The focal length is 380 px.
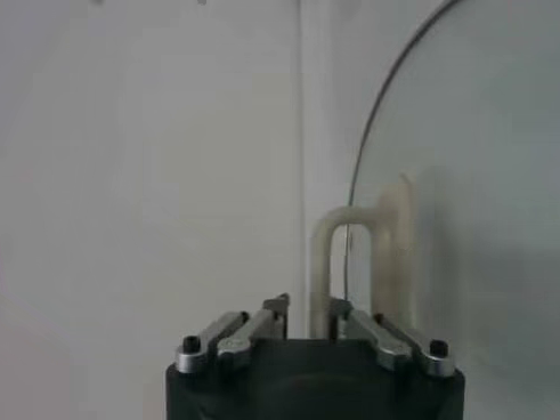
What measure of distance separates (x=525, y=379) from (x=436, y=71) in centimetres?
16.0

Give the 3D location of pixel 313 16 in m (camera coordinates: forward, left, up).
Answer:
(0.458, -0.041, 0.237)

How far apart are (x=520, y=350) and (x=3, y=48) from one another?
25.21 inches

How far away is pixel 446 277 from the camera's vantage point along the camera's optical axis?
20.8 centimetres

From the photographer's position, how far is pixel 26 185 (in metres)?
0.507

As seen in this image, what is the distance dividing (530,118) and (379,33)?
0.537 ft

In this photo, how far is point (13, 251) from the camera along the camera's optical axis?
19.97 inches

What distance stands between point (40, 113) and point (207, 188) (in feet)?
0.789

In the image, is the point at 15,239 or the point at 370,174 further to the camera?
the point at 15,239

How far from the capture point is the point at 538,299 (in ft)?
0.482

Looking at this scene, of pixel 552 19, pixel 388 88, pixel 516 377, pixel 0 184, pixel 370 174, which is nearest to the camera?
pixel 552 19

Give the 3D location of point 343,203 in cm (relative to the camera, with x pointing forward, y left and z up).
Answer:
(37.0, -6.3, 0.6)

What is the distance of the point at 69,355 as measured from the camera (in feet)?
1.699

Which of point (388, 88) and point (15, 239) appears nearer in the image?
point (388, 88)

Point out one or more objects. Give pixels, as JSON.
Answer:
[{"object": "cream bar handle", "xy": [321, 263]}]

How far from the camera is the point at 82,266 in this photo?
0.517 metres

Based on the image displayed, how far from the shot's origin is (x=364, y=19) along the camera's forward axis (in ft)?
0.998

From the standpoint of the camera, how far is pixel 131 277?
524 millimetres
